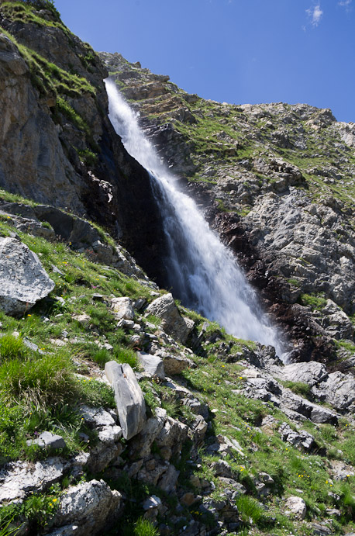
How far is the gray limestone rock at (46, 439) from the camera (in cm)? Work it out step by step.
Endpoints: (26, 440), (65, 443)
Real size: about 38.4 cm
Size in the image = sqrt((65 - 26)^2 + (443 - 440)^2) = 39 px
Focal length: about 320 px
Distance from the camera = focal length * real size / size in the image = 320 * 38.4 / 39 = 315.1 cm
